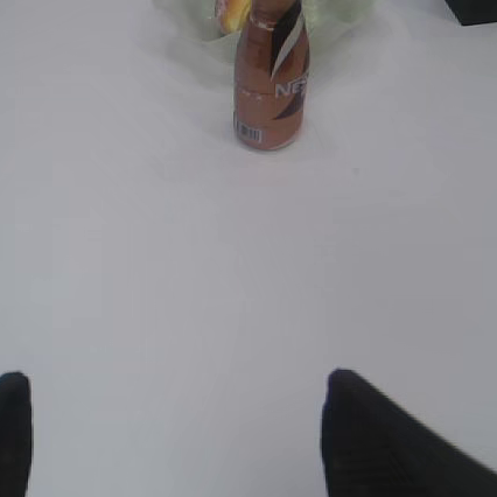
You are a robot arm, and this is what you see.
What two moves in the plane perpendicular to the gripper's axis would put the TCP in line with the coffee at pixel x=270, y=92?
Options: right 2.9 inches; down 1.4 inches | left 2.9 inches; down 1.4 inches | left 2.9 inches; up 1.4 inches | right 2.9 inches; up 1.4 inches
right 2.9 inches; up 1.4 inches
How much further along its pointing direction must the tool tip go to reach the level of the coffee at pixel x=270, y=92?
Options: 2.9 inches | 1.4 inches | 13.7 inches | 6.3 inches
13.7 inches
